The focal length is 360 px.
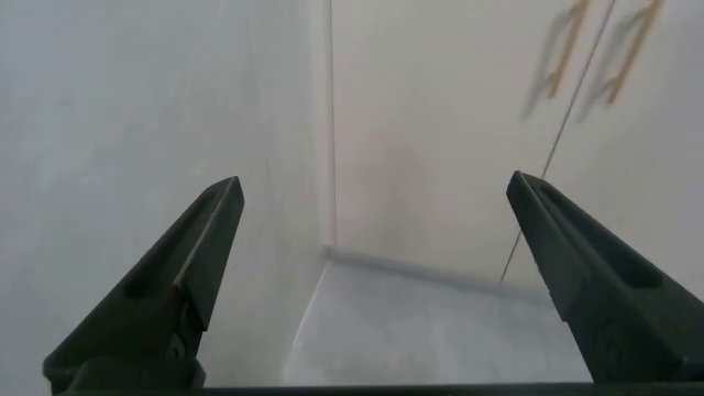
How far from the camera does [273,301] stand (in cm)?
62.8

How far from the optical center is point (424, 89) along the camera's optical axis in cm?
57.1

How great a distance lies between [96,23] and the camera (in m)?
0.244

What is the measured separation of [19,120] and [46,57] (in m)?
0.042

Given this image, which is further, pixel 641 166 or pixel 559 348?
pixel 559 348

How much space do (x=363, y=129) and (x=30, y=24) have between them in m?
0.480

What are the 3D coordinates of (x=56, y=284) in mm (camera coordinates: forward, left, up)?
(249, 205, -56)

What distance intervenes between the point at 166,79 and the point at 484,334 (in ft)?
2.535

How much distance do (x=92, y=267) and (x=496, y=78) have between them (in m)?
0.544

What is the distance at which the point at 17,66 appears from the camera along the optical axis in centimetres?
20.2

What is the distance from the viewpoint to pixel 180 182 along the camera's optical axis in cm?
35.9

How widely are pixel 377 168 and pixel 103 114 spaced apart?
477 millimetres

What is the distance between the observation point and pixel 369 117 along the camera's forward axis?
24.53 inches

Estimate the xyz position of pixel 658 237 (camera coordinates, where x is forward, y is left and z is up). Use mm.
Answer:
(633, -543, -59)

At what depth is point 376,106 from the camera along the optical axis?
60.7 centimetres

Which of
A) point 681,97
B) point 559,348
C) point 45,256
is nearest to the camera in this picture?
point 45,256

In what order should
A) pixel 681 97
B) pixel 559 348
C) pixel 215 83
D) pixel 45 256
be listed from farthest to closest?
pixel 559 348
pixel 681 97
pixel 215 83
pixel 45 256

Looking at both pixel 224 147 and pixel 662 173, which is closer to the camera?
pixel 224 147

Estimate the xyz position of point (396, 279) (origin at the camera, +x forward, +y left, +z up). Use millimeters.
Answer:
(889, -111, -187)

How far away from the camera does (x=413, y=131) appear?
0.619 metres

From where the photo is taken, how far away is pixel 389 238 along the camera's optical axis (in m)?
0.776

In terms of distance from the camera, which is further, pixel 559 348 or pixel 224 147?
pixel 559 348

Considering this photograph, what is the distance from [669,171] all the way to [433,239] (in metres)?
0.399
